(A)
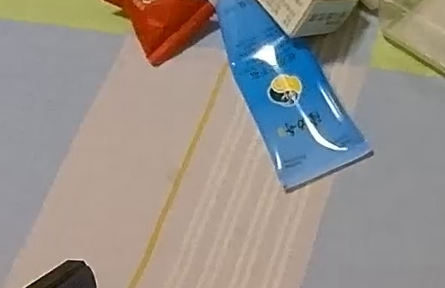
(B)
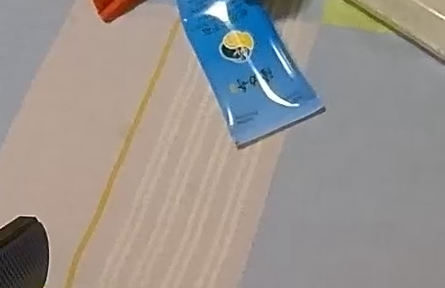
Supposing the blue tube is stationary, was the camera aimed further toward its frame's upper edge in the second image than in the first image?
No.

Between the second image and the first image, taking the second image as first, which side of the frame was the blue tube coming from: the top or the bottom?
The top.

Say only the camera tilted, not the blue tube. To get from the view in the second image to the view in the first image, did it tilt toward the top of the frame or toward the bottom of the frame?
Toward the top of the frame.

